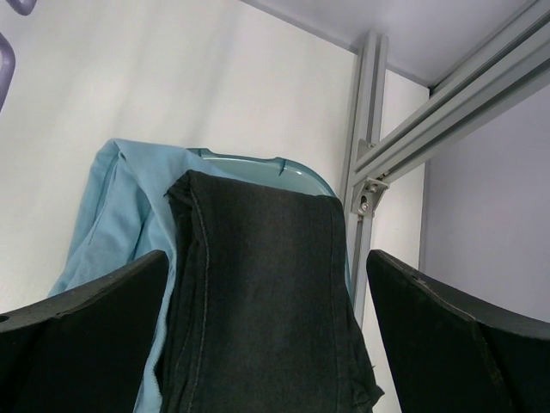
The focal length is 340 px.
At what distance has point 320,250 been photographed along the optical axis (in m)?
0.354

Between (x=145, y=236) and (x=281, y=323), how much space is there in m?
0.151

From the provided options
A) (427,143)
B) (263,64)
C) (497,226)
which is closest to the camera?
(427,143)

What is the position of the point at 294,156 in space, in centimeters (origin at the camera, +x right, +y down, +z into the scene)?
(3.0, -8.1, 51.7)

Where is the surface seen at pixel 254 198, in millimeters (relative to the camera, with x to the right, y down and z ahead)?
(-18, -10, 302)

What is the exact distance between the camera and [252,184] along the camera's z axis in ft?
1.019

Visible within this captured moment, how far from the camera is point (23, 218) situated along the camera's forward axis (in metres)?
0.378

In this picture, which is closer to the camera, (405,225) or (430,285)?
(430,285)

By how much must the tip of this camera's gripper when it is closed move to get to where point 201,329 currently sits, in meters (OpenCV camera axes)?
(-0.054, 0.074, 0.113)

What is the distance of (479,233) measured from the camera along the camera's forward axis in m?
0.482

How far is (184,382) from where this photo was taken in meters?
0.255

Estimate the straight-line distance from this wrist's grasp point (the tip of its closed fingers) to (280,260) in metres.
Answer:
0.171

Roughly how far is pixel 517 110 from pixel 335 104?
268mm

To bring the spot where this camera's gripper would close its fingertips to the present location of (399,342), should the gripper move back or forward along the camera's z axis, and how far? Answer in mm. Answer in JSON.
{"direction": "back", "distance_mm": 36}

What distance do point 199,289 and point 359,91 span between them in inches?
17.69

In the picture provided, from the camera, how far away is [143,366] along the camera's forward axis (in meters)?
0.122

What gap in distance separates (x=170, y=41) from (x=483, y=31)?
522 millimetres

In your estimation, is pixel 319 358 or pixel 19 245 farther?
pixel 19 245

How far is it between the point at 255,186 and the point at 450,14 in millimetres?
500

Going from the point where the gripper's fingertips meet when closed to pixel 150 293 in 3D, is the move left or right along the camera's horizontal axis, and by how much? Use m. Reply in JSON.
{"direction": "left", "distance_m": 0.043}

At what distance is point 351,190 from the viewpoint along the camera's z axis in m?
0.487

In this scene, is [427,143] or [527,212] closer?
[427,143]

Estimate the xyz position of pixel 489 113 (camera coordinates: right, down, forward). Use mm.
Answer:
(191, -85, 296)

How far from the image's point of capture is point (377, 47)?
600mm

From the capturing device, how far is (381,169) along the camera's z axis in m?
0.427

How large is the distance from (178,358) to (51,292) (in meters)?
0.117

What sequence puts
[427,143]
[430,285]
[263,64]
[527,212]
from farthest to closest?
1. [263,64]
2. [527,212]
3. [427,143]
4. [430,285]
